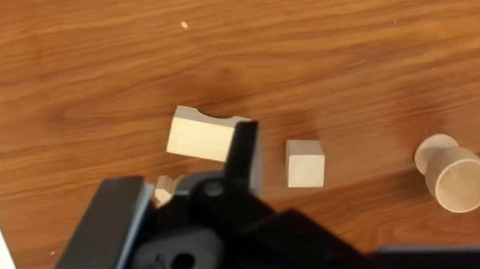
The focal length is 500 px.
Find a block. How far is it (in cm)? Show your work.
Location: (304, 154)
Opposite edges: (305, 140), (305, 187)
Size in pixels = 187 - 140 = 47 px
True size: about 3.8 cm
Distance from the camera = focal length * true size / size in pixels = 500 * 3.8 / 47 = 40.4 cm
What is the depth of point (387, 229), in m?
0.46
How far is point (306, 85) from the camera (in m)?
0.41
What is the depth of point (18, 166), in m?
0.40
